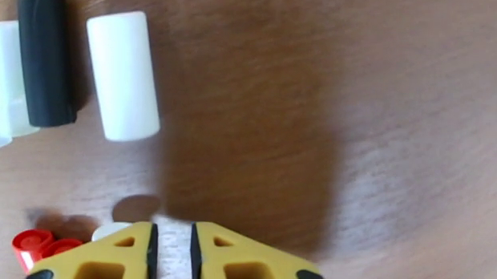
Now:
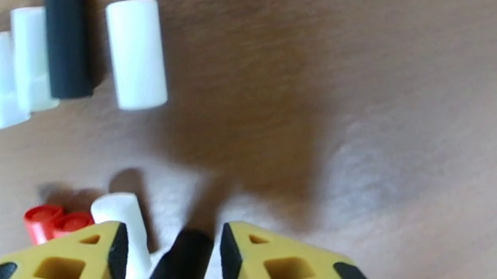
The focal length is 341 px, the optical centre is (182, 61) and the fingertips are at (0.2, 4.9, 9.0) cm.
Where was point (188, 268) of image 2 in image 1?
out of view
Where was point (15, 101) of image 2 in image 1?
out of view
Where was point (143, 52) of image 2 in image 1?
[129, 75]
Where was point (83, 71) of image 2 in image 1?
[64, 95]
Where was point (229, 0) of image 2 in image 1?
[231, 11]
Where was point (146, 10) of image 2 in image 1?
[132, 25]
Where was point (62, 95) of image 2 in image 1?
[41, 122]
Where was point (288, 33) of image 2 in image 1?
[301, 49]
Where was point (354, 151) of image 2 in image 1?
[371, 181]
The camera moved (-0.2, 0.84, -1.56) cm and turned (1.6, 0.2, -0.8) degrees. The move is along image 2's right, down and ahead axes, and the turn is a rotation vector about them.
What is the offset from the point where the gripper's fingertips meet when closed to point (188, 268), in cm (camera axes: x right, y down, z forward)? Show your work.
Match in image 1: out of view, so can't triangulate
Depth ≈ 9.4 cm
Right of the camera ≈ 0.2 cm
Down from the camera ≈ 6.7 cm
From the fingertips = (right, down, depth) − fingertips = (0.2, 6.7, 9.4) − (0.2, 4.9, 9.0) = (0.0, 1.8, 0.4) cm
Between the fingers? maybe
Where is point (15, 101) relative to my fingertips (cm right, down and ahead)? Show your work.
Match in image 1: out of view, so can't triangulate
Depth ≈ 11.8 cm
Right of the camera ≈ -6.4 cm
Down from the camera ≈ 1.5 cm
From the fingertips = (right, down, depth) − fingertips = (-6.4, 1.5, 11.8) − (0.2, 4.9, 9.0) = (-6.6, -3.4, 2.8) cm
Between the fingers? no
